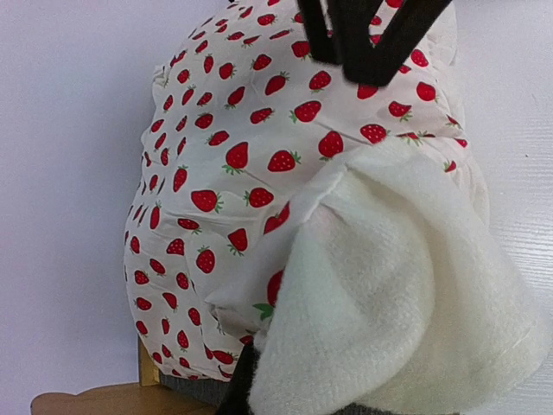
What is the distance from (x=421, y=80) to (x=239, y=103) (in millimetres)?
136

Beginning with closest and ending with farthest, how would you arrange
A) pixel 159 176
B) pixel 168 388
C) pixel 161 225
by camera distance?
1. pixel 161 225
2. pixel 159 176
3. pixel 168 388

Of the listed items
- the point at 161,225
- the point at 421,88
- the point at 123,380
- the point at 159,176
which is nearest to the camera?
the point at 421,88

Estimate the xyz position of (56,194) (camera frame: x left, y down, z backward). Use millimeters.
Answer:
(328, -12, -377)

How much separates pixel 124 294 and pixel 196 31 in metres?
0.444

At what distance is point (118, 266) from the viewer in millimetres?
468

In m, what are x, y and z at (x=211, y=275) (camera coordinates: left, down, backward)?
(0.042, 0.054, -0.210)

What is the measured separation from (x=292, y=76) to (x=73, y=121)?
38.2 cm

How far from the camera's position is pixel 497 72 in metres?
0.246

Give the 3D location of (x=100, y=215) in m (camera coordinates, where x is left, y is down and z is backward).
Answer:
(0.281, 0.023, -0.441)

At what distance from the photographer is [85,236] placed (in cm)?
41.8

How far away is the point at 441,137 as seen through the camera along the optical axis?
15.9 centimetres

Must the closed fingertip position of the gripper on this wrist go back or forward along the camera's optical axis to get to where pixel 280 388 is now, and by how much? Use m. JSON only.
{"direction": "back", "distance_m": 0.028}

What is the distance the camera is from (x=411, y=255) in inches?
3.71

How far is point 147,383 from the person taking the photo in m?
0.322

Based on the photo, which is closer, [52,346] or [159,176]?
[159,176]

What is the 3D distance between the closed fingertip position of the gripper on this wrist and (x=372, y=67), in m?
0.102

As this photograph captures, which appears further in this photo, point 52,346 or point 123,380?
point 123,380

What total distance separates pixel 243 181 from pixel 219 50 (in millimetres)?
140

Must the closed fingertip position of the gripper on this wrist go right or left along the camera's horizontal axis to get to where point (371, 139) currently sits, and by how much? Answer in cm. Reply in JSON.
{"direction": "right", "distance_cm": 6.4}

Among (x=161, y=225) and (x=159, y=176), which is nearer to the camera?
(x=161, y=225)

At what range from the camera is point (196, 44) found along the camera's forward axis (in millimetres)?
274

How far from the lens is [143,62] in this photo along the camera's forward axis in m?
0.482

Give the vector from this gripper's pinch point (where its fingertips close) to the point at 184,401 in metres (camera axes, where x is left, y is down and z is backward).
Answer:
(0.099, 0.182, -0.191)

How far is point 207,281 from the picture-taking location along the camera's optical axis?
21.1 centimetres

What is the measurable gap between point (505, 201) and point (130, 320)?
0.597 metres

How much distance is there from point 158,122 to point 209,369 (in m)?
0.246
